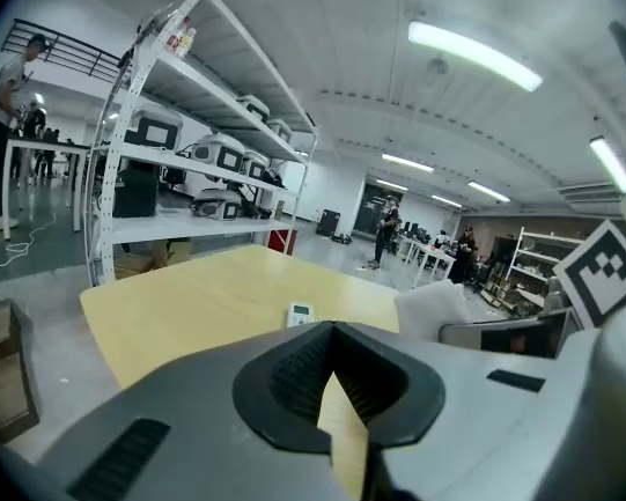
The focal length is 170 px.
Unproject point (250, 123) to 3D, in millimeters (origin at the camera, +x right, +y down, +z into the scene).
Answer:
(-453, -874, 1014)

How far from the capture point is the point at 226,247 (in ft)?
6.867

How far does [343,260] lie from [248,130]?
2.801 metres

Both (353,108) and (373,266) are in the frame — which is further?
(373,266)

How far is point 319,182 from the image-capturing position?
5178mm

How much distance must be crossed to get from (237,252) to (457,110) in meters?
3.113

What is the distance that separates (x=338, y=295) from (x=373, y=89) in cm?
295.0

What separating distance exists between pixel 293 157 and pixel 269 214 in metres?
0.763

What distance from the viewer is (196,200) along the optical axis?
1.315 meters

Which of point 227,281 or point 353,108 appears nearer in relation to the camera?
point 227,281

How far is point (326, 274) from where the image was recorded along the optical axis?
0.591 metres

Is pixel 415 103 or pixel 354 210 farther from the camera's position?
pixel 354 210

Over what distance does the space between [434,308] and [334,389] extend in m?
0.171

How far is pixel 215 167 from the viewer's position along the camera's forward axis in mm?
910

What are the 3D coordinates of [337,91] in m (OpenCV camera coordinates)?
(0.345, -2.589, 2.193)

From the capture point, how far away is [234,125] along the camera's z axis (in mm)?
1195

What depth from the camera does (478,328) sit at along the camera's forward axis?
11.0 centimetres

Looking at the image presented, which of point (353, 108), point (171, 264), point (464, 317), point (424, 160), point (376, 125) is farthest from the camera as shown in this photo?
point (424, 160)

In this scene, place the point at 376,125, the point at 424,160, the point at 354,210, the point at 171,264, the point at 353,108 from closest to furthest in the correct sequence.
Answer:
the point at 171,264 → the point at 353,108 → the point at 376,125 → the point at 424,160 → the point at 354,210

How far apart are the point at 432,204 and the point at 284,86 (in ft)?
17.083

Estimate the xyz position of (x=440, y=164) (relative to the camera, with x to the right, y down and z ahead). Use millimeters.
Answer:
(3126, -2107, 3363)

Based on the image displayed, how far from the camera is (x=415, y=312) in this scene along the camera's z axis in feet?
0.580

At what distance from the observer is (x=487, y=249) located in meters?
3.798
